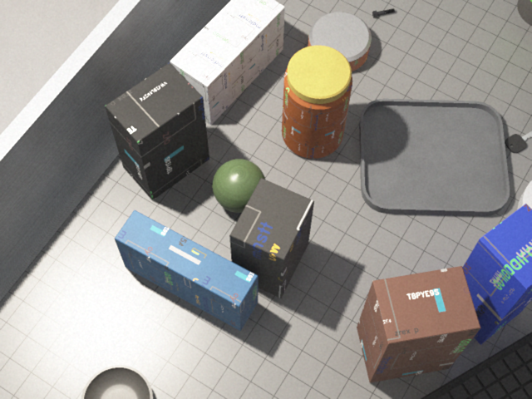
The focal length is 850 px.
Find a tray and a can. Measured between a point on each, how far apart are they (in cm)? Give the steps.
Tray: at (433, 157), depth ≈ 111.0 cm
Can: at (342, 36), depth ≈ 115.4 cm
Gap in the image plane ≈ 20.2 cm
Depth gap = 115.4 - 111.0 = 4.4 cm
Distance = √(gap in the image plane² + depth gap²) = √(20.2² + 4.4²) = 20.7 cm
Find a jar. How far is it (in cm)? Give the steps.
Position in the image: (316, 100)
Opposite edges: (283, 100), (348, 103)
Size in pixels = √((348 - 283)² + (103 - 100)²) = 65 px
Real size ≈ 7.8 cm
Depth = focal length · real size / size in pixels = 850 · 7.8 / 65 = 102.0 cm
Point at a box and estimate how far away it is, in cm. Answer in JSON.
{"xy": [160, 130], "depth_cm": 96.3}
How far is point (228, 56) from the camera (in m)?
1.066
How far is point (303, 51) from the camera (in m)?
1.008
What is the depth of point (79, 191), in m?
1.120
